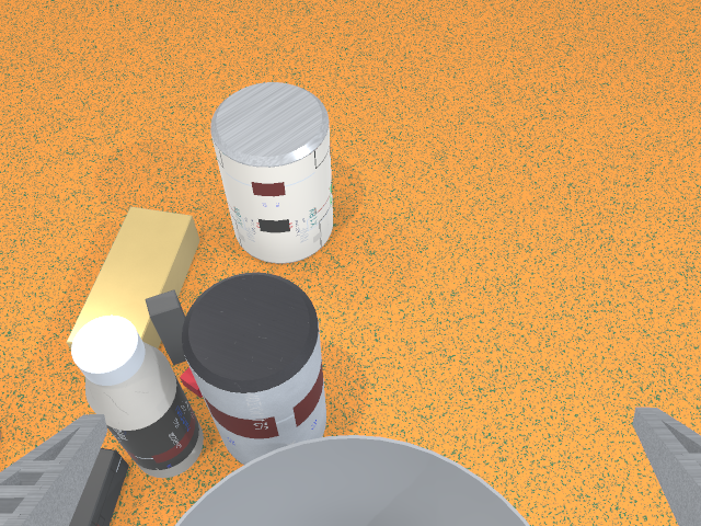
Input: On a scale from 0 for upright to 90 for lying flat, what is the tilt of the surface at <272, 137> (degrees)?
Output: 90
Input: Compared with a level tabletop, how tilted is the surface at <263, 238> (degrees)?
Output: 90
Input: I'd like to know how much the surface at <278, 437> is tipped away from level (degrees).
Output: 90
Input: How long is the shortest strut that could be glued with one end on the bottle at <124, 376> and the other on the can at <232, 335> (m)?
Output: 0.01
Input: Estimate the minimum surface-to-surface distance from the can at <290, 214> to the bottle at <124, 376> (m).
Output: 0.12
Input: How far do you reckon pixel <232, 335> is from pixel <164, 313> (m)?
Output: 0.09
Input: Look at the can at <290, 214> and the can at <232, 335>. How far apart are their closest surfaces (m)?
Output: 0.08
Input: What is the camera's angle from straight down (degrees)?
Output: 35
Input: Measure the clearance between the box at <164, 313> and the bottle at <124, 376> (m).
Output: 0.03
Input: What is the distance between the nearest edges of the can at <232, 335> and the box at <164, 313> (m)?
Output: 0.04
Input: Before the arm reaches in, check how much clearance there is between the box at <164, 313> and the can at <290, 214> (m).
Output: 0.07
